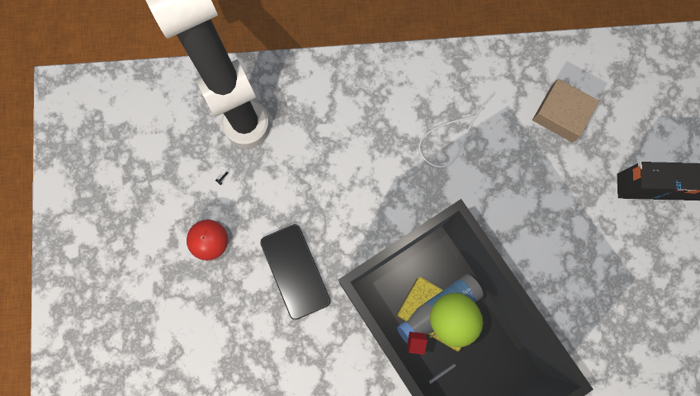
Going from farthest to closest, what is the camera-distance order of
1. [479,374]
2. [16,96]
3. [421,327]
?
[16,96]
[479,374]
[421,327]

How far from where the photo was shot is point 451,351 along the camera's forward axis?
101.5cm

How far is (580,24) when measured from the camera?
2.026 meters

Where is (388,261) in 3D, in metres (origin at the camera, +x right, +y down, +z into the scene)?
(0.061, 0.102, 1.039)

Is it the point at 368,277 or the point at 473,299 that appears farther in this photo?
the point at 368,277

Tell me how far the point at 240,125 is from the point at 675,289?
2.400 feet

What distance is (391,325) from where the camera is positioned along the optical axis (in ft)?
3.353

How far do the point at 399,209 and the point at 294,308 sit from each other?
9.07 inches

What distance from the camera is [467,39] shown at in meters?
1.106

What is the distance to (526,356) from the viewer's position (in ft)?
3.325

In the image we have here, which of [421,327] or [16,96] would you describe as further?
[16,96]

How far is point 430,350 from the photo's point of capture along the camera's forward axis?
1015mm

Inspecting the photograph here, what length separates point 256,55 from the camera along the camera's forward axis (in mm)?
1102

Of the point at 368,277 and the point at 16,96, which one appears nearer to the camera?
the point at 368,277

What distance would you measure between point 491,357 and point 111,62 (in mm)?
791

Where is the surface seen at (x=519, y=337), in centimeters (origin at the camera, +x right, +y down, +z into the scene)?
(26.3, 21.7, 101.0)

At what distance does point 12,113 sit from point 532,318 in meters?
1.739

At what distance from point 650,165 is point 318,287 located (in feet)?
1.762

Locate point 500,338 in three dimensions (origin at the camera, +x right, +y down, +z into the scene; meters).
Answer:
(0.236, 0.220, 1.018)

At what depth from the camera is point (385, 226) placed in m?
1.052

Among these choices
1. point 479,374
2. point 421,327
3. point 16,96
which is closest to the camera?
point 421,327

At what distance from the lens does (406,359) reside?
101.3cm

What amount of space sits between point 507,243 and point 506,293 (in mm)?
147
